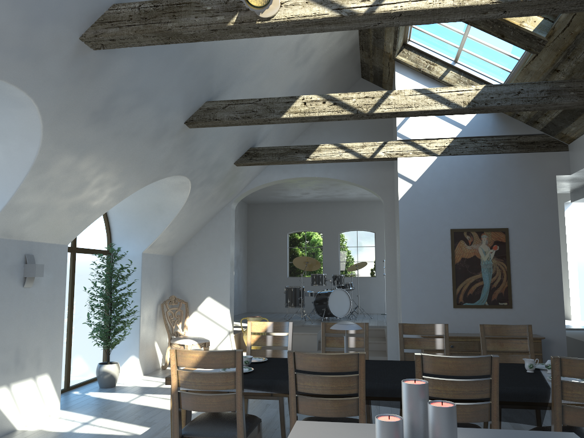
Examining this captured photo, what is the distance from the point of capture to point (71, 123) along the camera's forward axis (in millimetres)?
4150

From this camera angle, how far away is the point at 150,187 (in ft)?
23.0

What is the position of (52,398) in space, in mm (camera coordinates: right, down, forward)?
(-2549, 1913, 5376)

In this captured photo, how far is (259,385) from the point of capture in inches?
136

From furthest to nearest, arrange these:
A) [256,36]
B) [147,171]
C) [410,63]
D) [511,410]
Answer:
[410,63]
[147,171]
[256,36]
[511,410]

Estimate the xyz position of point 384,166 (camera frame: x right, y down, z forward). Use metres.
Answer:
(1.51, -0.87, 8.30)

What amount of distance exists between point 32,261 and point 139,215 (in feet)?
8.08

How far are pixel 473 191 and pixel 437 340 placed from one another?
274cm

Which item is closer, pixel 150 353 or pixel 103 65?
pixel 103 65

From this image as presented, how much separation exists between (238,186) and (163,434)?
446 centimetres

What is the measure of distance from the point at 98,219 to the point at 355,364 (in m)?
5.48

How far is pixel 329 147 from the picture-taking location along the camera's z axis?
719 cm

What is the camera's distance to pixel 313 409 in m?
3.01

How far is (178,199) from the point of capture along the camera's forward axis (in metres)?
7.19

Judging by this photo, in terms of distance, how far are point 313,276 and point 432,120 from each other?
5.09 m

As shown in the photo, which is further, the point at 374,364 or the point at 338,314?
the point at 338,314

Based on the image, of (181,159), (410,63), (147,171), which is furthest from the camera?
(410,63)

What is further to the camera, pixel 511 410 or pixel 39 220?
pixel 39 220

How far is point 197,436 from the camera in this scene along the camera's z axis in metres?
3.18

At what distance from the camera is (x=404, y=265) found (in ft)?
22.4

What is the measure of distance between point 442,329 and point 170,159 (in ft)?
11.5

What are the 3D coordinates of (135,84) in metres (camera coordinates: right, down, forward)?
(-1.35, -1.16, 4.35)

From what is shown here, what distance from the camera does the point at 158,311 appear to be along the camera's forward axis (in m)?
8.06
